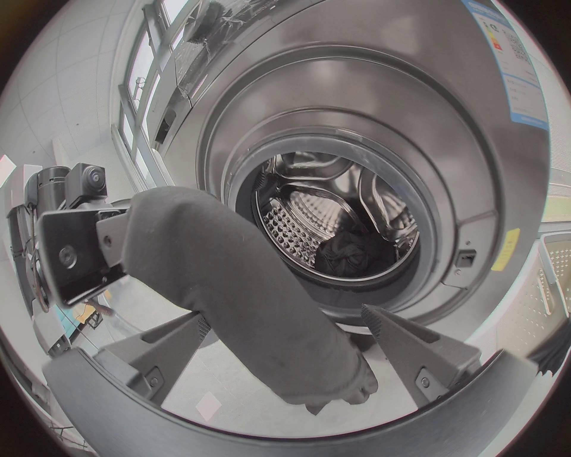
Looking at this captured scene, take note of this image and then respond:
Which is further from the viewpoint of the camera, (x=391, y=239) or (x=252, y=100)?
(x=391, y=239)

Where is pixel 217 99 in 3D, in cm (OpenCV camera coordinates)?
(-7.7, -14.5, 13.4)

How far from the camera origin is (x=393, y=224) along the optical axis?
40.3 centimetres

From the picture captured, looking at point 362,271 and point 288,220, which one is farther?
point 288,220

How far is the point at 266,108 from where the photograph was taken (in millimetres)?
130

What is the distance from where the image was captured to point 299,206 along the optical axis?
1.866 feet

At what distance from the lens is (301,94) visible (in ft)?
0.36

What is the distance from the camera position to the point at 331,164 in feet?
1.29

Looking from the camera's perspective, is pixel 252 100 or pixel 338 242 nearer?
pixel 252 100

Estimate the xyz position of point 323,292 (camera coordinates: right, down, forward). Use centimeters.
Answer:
(8.4, 14.4, 32.4)

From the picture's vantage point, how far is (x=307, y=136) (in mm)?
126

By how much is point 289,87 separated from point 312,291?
350mm

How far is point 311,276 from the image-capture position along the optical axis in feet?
1.17

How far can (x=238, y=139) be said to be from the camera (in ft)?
0.56

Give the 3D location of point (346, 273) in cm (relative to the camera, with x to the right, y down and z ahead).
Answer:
(15.6, 11.9, 37.8)

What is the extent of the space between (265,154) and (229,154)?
0.215 feet

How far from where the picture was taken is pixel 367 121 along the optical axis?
0.10m

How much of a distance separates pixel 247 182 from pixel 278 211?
0.33 metres

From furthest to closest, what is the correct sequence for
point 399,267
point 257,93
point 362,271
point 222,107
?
1. point 362,271
2. point 399,267
3. point 222,107
4. point 257,93

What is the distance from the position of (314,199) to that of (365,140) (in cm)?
41.9

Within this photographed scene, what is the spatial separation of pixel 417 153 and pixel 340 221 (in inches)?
16.67

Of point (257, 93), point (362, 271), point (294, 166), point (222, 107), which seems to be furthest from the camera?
point (294, 166)

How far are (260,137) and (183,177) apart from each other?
20.7 centimetres
